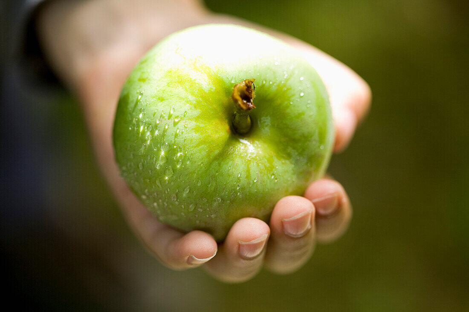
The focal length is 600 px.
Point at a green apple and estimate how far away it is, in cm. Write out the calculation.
Position in the image: (221, 127)
Opposite edges: (118, 164), (325, 90)
Size in the image = √((325 − 118)² + (164 − 90)²) = 220 px
True size ≈ 7.8 cm
Distance from the camera = focal length × true size ÷ size in the image = 600 × 7.8 ÷ 220 = 21.3 cm
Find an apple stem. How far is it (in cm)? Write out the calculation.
Position in the image: (243, 105)
Opposite edges: (240, 134), (245, 79)
Size in the image = √((245 − 240)² + (134 − 79)²) = 55 px
True size ≈ 1.8 cm
Distance from the camera = focal length × true size ÷ size in the image = 600 × 1.8 ÷ 55 = 19.6 cm
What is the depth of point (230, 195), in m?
0.208
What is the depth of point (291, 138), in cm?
21.5
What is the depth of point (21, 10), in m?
0.303
